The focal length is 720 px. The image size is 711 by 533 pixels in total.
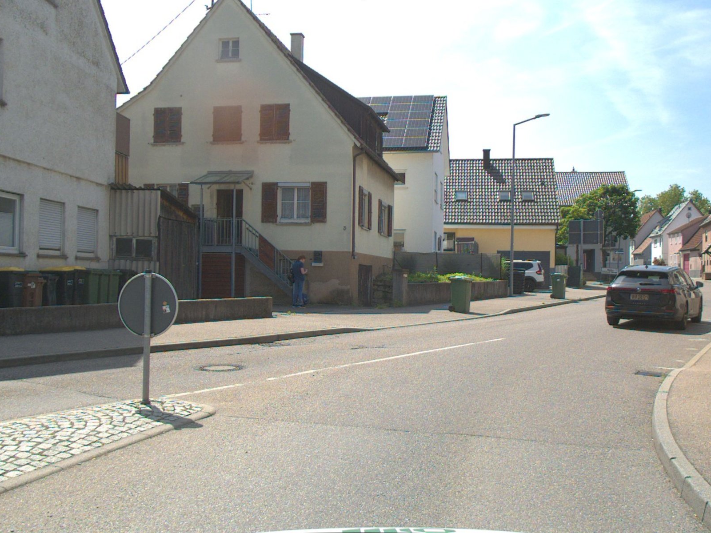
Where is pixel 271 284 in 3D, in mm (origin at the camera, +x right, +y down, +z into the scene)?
(-2908, 592, 24954)

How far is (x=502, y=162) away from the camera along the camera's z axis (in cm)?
5144

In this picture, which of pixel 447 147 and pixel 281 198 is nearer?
pixel 281 198

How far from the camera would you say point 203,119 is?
2550 centimetres

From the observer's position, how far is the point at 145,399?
7.39 meters

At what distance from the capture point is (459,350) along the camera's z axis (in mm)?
11858

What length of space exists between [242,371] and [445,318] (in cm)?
1066

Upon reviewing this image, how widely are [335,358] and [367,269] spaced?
15.8 meters

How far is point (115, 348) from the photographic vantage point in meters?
11.5

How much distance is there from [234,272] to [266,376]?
1507 cm

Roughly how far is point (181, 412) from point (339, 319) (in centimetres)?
1151

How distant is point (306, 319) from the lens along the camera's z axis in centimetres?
1764

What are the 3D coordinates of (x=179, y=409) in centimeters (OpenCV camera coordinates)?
(-165, 128, 677)

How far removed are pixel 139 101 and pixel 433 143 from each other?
15323mm

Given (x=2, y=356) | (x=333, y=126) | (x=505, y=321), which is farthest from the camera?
(x=333, y=126)

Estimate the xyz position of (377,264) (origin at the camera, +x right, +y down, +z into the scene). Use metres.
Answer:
(0.89, -0.10, 29.07)

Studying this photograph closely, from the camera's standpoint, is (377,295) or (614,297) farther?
(377,295)

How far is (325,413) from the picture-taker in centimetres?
707

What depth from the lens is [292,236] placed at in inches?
976

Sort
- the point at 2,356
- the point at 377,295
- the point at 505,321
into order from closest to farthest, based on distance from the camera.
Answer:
1. the point at 2,356
2. the point at 505,321
3. the point at 377,295

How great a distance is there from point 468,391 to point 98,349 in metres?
6.22

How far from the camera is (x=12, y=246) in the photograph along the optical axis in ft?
53.0

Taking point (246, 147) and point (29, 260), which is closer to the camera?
point (29, 260)
